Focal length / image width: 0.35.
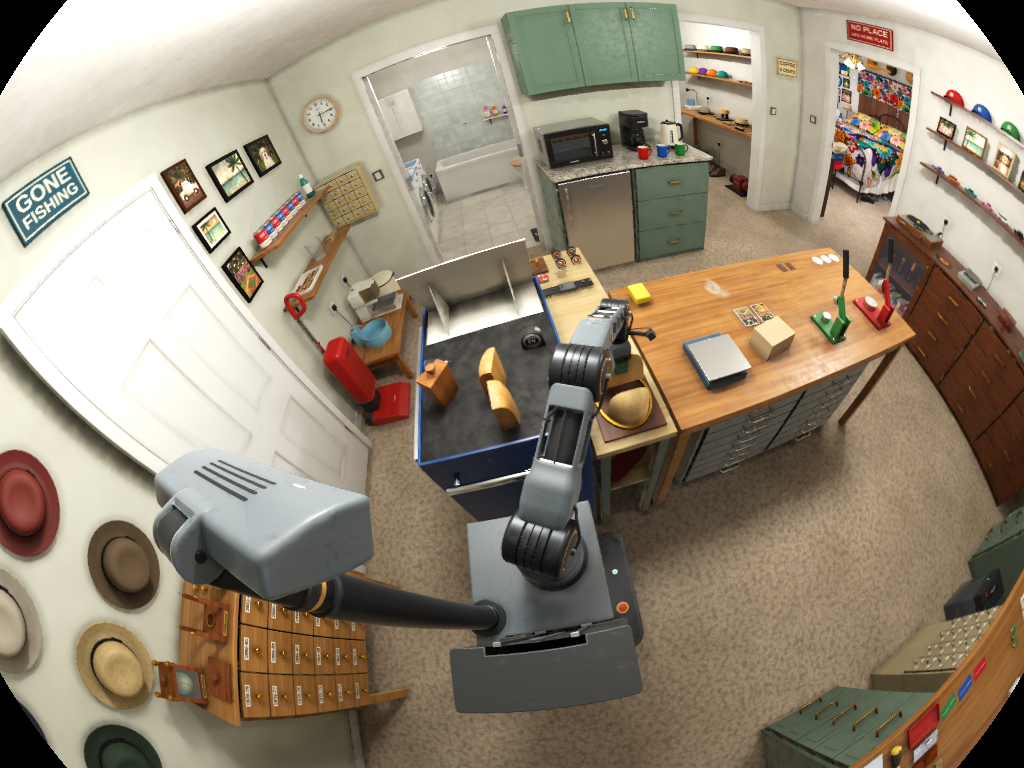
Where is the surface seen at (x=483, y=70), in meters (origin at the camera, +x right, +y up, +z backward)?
(-0.408, 4.487, -3.662)

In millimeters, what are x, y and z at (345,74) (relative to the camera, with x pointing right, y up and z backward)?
(-1224, 2276, -1690)

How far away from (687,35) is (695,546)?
6.09m

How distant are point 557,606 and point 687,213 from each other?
287.3 cm

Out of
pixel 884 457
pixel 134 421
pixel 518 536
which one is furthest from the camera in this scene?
pixel 884 457

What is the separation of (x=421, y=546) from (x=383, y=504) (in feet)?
1.26

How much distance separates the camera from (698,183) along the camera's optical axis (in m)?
2.19

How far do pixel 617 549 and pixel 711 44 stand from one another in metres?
5.68

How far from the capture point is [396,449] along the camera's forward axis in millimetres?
2172

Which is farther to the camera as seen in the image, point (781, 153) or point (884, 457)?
point (781, 153)

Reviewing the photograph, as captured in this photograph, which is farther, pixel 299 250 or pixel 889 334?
pixel 299 250

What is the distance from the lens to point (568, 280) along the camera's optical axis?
1.51 meters

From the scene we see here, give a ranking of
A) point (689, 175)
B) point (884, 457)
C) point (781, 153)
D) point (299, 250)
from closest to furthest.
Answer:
point (884, 457) < point (299, 250) < point (689, 175) < point (781, 153)

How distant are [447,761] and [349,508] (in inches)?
74.28

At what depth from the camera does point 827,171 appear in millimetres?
2140

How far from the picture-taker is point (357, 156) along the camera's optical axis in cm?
223.1

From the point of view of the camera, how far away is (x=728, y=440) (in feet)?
4.25

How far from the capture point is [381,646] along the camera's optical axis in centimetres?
140.0

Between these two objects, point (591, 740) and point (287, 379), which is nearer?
point (591, 740)

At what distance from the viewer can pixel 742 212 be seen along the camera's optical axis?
9.827 feet

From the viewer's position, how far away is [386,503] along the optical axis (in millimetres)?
1941

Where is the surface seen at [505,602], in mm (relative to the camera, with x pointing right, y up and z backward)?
(-14, -480, -677)

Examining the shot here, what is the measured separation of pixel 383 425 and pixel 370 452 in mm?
215
